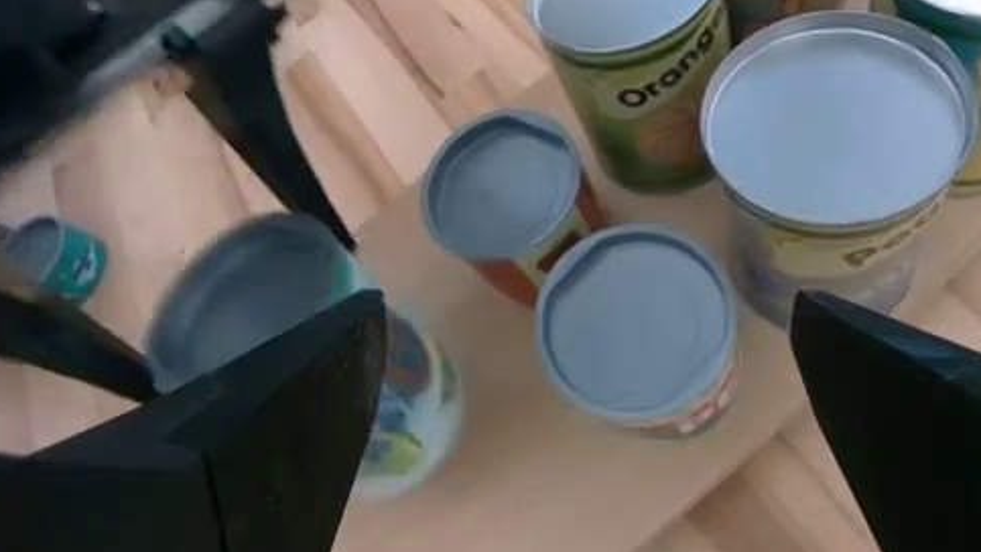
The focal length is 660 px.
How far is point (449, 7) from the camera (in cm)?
46.1
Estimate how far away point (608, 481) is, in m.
0.24
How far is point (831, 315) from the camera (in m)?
0.10
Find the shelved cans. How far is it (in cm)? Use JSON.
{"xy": [837, 136], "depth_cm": 17.6}
